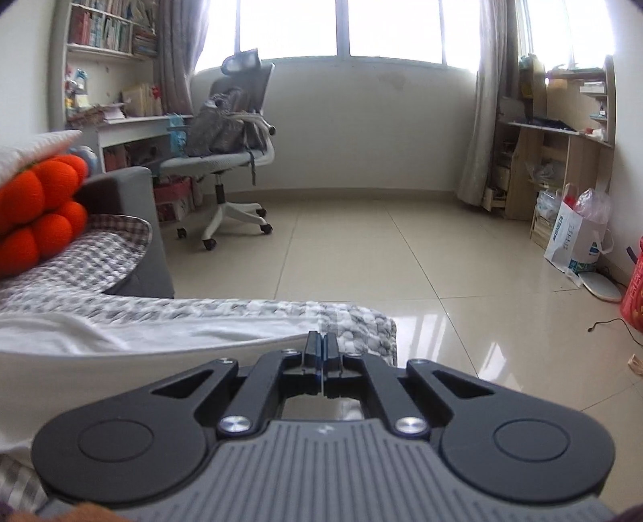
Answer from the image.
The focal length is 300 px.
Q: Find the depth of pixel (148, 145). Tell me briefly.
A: Close to 1.66 m.
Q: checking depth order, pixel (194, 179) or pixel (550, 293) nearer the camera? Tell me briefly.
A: Going with pixel (550, 293).
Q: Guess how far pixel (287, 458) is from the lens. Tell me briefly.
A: Maybe 0.05 m.
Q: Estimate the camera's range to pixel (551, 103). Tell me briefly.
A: Maybe 1.46 m.
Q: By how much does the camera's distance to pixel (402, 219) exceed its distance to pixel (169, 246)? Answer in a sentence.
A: The gap is 0.29 m.
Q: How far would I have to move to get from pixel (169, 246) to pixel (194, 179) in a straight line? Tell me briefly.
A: Estimated: 0.70 m.
